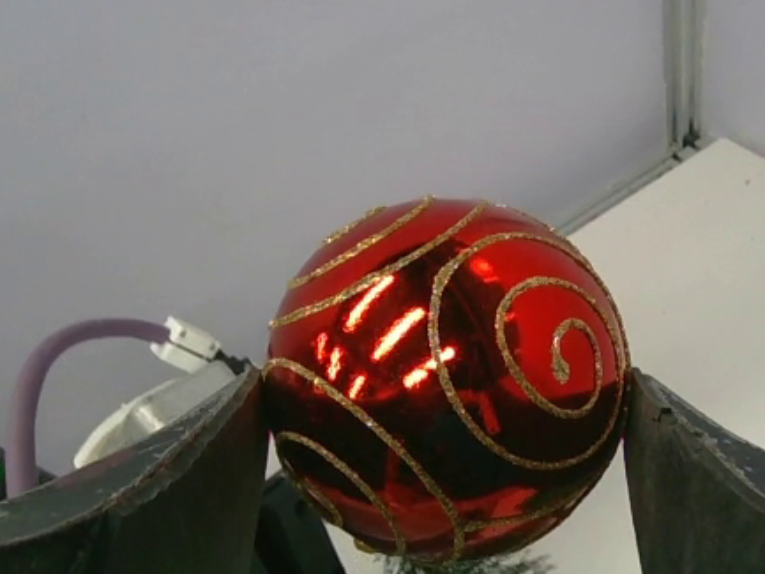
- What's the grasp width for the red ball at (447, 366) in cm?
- Approx. 6.8 centimeters
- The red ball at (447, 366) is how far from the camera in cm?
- Approx. 11.5 centimeters
